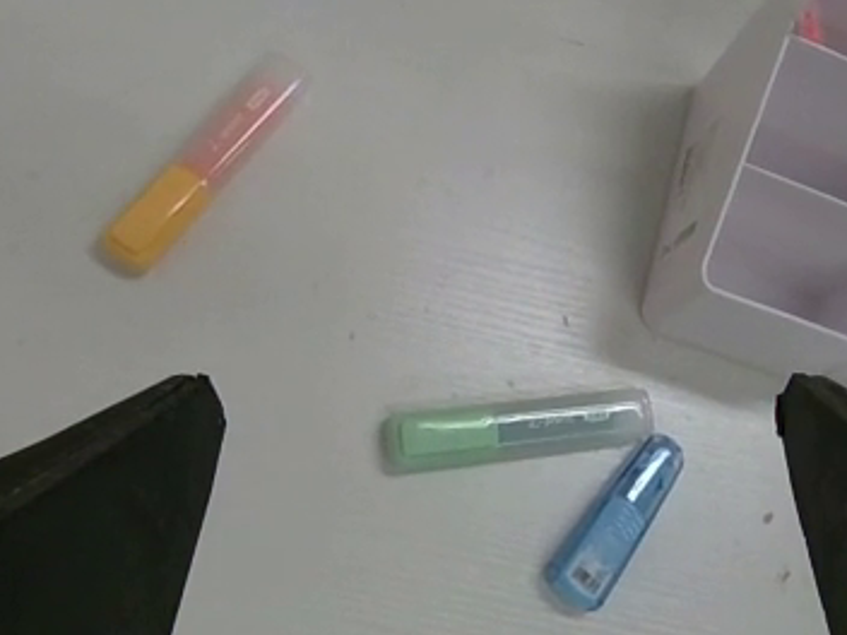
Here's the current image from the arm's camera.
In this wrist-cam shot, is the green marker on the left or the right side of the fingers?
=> For the green marker, it's right.
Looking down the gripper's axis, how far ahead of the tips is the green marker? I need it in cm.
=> It's 13.4 cm.
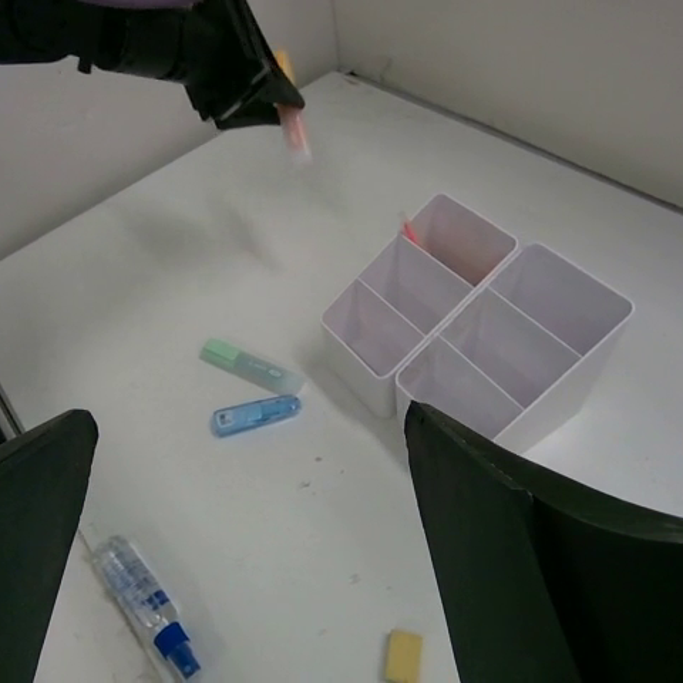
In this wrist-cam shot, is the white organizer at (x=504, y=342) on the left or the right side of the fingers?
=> For the white organizer at (x=504, y=342), it's right.
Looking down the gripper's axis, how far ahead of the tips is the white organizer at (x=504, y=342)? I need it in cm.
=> It's 21.9 cm.
